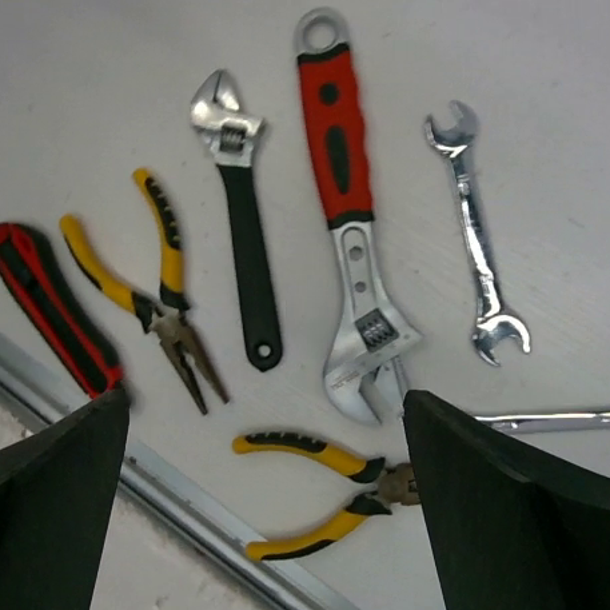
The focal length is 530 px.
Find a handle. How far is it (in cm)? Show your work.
Pixel: (22, 254)
Edges: (32, 320), (73, 295)
Span in the image = sqrt((73 - 32)^2 + (320 - 295)^2) = 48 px
True span ≈ 3.1 cm
Depth = focal length * true span / span in the image = 530 * 3.1 / 48 = 34.2 cm
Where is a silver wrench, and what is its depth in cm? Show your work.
Pixel: (499, 323)
Edges: (450, 129), (501, 339)
Span in the image = sqrt((501 - 450)^2 + (339 - 129)^2) = 216 px
True span ≈ 12.8 cm
Depth = focal length * true span / span in the image = 530 * 12.8 / 216 = 31.4 cm
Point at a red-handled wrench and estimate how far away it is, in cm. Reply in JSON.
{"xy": [363, 371], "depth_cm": 31.3}
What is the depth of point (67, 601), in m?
0.104
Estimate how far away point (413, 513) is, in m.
0.325
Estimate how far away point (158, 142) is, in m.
0.344
